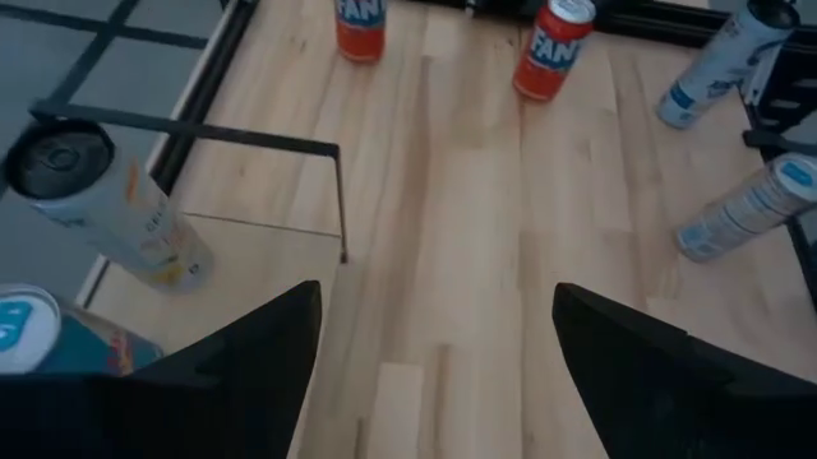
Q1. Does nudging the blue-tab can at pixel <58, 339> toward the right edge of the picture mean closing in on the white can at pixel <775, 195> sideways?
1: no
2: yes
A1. 2

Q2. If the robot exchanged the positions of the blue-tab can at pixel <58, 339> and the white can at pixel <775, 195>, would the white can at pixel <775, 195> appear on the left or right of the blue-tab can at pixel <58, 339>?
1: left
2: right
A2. 1

